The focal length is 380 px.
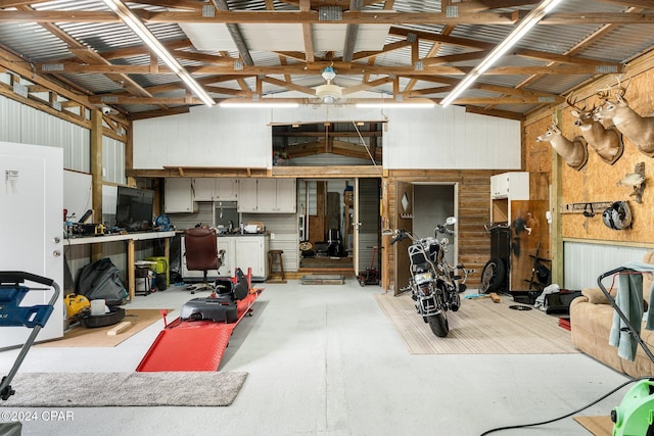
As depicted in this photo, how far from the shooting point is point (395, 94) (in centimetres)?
617

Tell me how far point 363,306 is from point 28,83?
548cm

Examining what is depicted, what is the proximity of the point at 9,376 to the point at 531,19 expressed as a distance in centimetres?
459

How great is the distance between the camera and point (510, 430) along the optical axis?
2.35 meters

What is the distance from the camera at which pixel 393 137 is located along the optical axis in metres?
7.64

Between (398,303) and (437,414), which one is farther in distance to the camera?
(398,303)

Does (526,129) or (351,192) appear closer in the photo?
(526,129)

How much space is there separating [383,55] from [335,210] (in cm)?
662

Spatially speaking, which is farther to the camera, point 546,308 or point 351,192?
point 351,192

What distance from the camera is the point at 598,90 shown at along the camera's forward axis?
5.39 meters

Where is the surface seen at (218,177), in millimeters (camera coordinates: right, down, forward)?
(-2314, -869, 8156)

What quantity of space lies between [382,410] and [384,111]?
20.3 feet

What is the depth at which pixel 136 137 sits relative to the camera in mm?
7734

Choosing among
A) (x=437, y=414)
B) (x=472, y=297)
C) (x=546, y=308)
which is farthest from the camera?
(x=472, y=297)

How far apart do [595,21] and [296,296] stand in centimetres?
535

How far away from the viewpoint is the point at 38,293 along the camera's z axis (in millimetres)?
4059

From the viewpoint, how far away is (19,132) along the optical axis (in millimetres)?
4781

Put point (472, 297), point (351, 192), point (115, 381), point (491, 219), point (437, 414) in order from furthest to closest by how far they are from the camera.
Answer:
point (351, 192)
point (491, 219)
point (472, 297)
point (115, 381)
point (437, 414)

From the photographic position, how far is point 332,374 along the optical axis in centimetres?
321

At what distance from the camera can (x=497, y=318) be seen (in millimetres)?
5082

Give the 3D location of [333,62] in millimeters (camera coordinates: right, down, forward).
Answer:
(93, -2178, 5379)

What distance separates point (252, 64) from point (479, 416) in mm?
4692

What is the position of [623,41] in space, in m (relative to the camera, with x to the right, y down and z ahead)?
(3.41, -2.03, 4.41)
